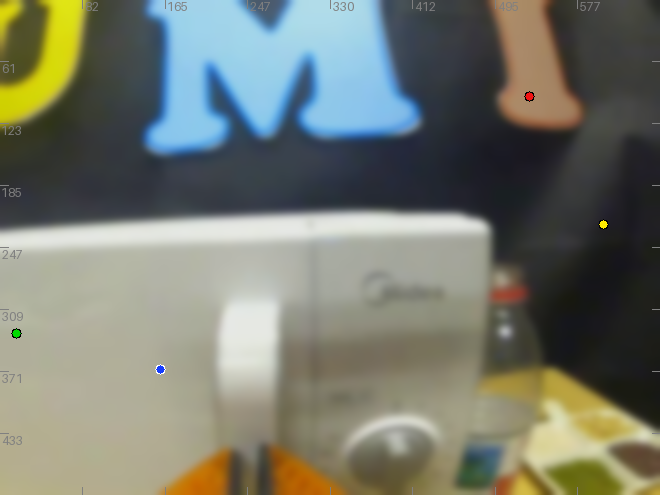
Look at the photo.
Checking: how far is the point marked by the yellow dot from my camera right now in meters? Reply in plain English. 0.563 meters, roughly.
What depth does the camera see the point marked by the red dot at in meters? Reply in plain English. Looks like 0.544 meters.
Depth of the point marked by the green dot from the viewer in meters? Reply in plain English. Approximately 0.148 meters.
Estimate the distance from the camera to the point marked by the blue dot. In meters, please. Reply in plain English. Roughly 0.156 meters from the viewpoint.
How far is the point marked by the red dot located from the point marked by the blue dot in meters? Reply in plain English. Straight line: 0.604 meters.
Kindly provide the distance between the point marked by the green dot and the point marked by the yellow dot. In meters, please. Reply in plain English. roughly 0.688 meters
